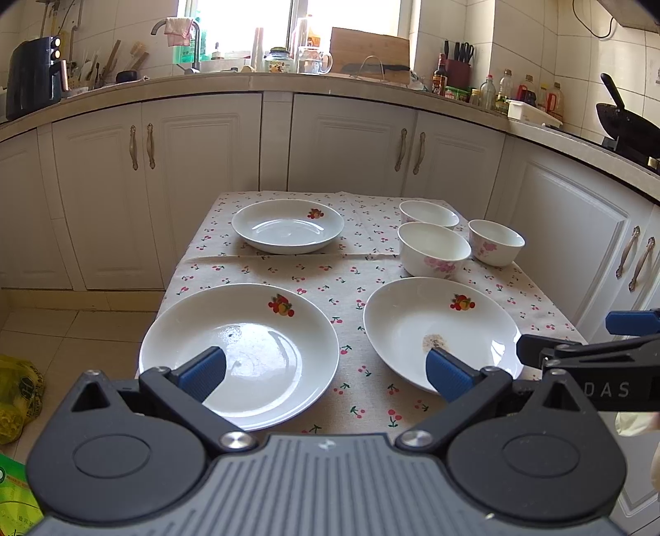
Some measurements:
- From where this photo was taken, how far away is the spot at (345, 114)? Round it.
- about 81 cm
- Could you check which is nearer to the camera, the spot at (565, 167) or the spot at (460, 501)?
- the spot at (460, 501)
- Can you tell me which is farther away, the spot at (494, 216) or the spot at (321, 161)?
- the spot at (494, 216)
- What depth does the camera see the spot at (314, 75) at? Round it.
- about 70 cm
- What is the depth value of the spot at (385, 200)? Round it.
- about 70 cm
